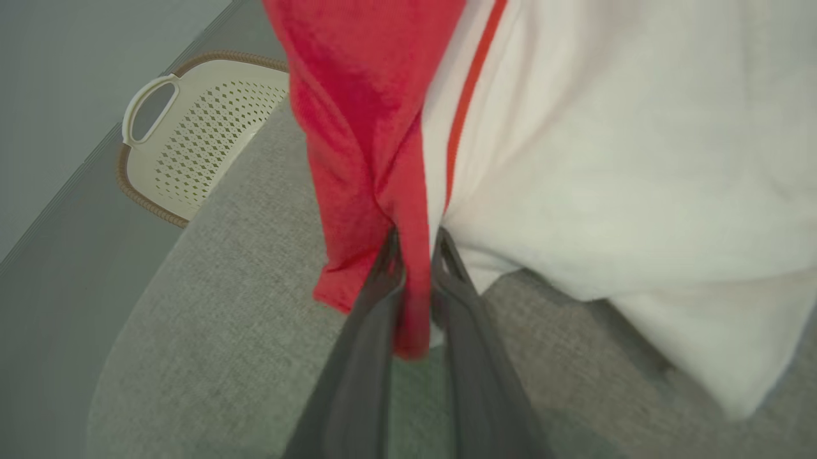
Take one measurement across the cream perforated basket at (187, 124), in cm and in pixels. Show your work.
Real size ≈ 25.0 cm
Endpoints: (131, 198), (243, 53)
Size in pixels = sqrt((243 - 131)^2 + (198 - 53)^2) = 183 px
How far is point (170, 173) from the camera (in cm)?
46.0
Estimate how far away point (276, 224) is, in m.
0.13
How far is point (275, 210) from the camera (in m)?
0.13
